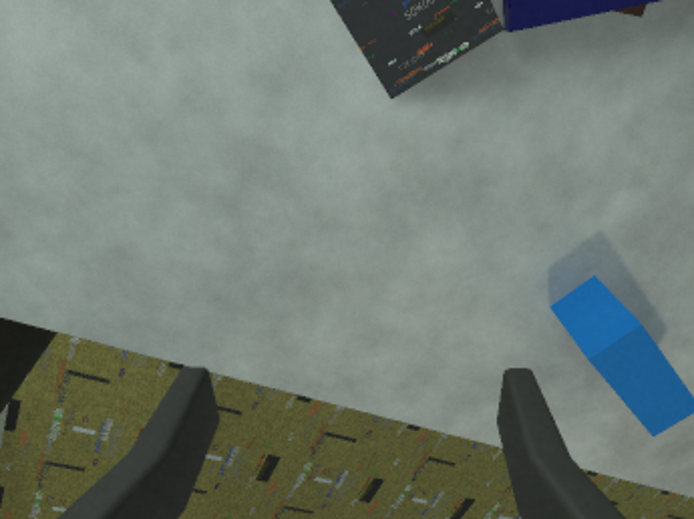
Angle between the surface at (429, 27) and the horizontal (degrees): 14
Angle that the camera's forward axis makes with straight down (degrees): 28
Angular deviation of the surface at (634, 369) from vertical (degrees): 90
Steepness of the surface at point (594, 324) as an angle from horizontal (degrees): 90
